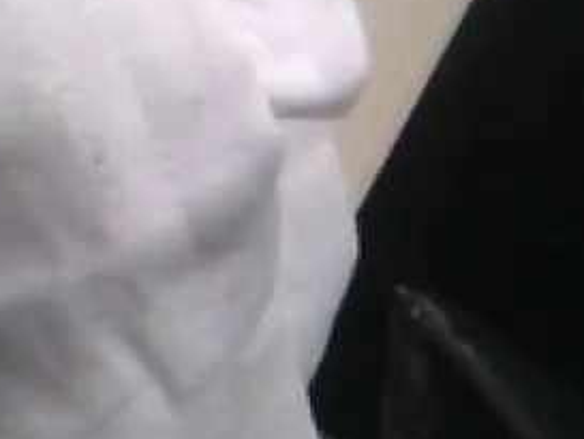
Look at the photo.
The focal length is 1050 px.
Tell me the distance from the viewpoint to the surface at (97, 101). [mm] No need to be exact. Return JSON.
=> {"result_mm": 132}
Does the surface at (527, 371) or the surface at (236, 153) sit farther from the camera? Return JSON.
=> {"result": "surface at (236, 153)"}
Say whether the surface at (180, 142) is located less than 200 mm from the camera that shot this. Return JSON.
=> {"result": true}
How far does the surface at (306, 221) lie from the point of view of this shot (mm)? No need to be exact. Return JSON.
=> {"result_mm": 160}
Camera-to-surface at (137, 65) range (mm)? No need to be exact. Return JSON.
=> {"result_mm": 135}
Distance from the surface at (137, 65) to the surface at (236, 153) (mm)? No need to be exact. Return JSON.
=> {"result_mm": 19}
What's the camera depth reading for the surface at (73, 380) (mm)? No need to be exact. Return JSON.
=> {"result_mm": 148}
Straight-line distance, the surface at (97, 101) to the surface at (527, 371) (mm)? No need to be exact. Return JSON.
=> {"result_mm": 61}
